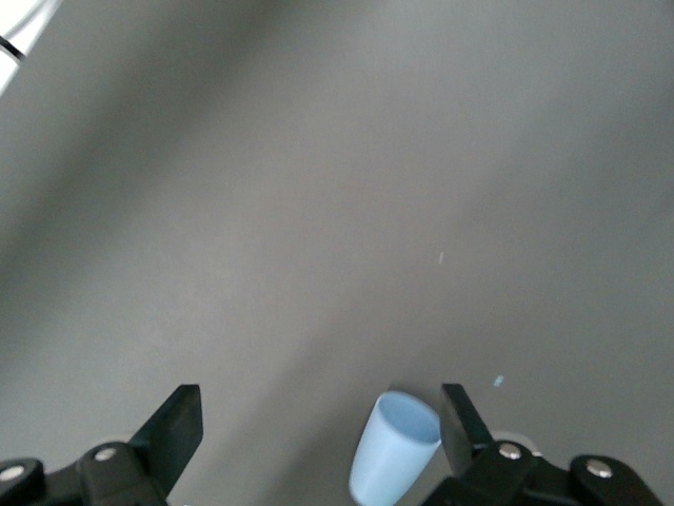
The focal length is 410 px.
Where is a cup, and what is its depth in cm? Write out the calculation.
Pixel: (395, 452)
Endpoints: (360, 439), (425, 467)
Size in the image = sqrt((425 - 360)^2 + (467 - 439)^2) = 71 px
True size: about 7.4 cm
Distance = focal length * true size / size in the image = 410 * 7.4 / 71 = 42.7 cm
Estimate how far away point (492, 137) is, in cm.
42.8
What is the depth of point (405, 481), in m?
0.432
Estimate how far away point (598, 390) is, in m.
0.452
